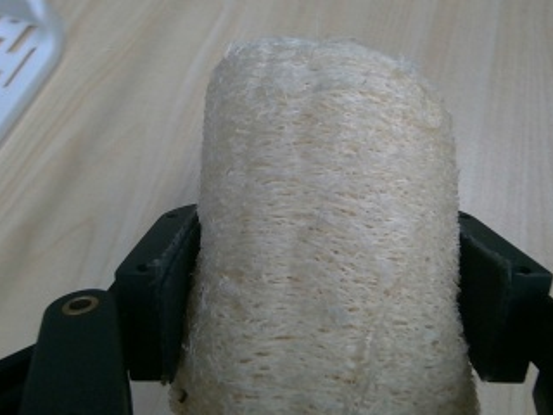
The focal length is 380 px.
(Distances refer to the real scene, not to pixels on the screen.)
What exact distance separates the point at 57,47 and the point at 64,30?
1.3 cm

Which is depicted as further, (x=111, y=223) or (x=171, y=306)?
(x=111, y=223)

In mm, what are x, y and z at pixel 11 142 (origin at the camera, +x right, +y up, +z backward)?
(-104, 25, -146)

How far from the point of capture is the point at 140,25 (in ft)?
0.553

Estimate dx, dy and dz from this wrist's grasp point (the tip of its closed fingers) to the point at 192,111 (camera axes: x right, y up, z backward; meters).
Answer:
(-0.045, 0.046, -0.039)

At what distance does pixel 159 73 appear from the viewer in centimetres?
15.9

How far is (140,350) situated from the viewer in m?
0.068

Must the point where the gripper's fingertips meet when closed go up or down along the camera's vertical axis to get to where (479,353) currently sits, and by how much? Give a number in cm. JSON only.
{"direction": "down", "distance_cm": 2.0}

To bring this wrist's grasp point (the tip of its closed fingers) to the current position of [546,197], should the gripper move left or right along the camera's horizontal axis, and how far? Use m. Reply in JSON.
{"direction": "right", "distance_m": 0.092}

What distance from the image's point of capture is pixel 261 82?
6.2 centimetres

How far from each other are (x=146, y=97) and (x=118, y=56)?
0.085 feet

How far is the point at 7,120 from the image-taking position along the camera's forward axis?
0.481 feet

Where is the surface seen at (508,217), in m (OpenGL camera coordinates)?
(0.086, -0.004, -0.138)

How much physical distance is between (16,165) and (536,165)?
20.2 centimetres

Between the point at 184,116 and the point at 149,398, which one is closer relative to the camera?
the point at 149,398

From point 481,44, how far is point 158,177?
0.153m

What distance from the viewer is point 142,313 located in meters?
0.066

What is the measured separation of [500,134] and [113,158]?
15.4 cm

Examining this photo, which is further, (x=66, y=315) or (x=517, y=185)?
(x=517, y=185)

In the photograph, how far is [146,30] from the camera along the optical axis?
0.549 feet

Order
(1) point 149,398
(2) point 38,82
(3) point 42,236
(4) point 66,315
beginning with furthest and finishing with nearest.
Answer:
(2) point 38,82 > (3) point 42,236 > (1) point 149,398 > (4) point 66,315

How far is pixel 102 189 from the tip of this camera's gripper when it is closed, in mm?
81

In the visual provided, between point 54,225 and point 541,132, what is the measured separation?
0.631 ft

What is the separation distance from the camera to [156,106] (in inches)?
6.03

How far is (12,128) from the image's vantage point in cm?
14.9

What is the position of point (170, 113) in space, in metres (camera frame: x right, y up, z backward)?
(-0.043, 0.038, -0.152)

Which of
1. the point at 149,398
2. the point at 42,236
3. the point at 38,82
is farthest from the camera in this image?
the point at 38,82
